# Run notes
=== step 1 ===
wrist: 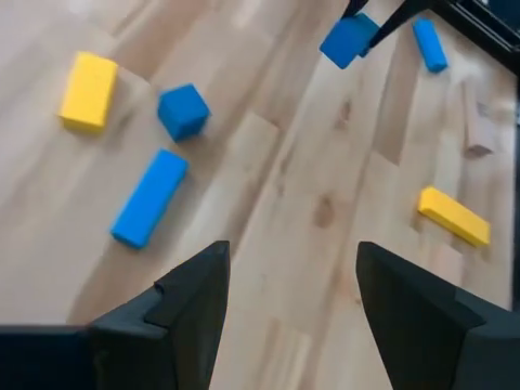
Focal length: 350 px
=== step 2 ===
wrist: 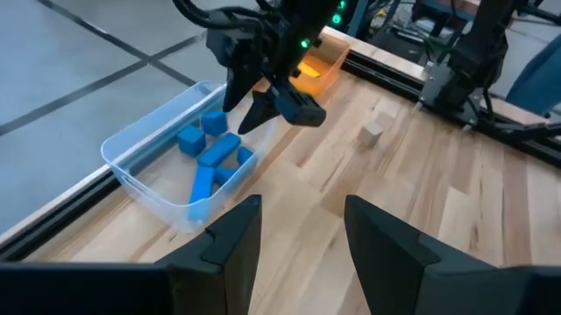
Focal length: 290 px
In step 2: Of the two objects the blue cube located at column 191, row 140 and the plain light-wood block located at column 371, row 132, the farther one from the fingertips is the plain light-wood block.
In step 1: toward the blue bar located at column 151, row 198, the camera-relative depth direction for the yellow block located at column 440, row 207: closer
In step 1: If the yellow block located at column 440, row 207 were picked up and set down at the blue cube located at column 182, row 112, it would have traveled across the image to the left.
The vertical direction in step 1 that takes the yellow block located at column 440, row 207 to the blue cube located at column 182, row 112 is up.
